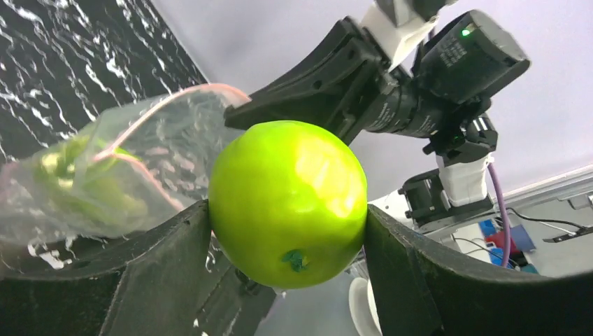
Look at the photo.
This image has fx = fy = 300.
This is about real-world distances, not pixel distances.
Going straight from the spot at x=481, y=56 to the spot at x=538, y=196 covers 67.0 cm.
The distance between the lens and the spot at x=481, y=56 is 22.7 cm.
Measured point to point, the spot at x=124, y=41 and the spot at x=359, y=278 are 90.6 cm apart.
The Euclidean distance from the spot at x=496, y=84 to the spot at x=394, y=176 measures 57.1 cm.
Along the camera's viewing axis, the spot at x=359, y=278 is 96.7 cm out.
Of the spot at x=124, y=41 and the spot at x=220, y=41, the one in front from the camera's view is the spot at x=124, y=41.
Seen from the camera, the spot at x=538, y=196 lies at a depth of 70.7 cm.
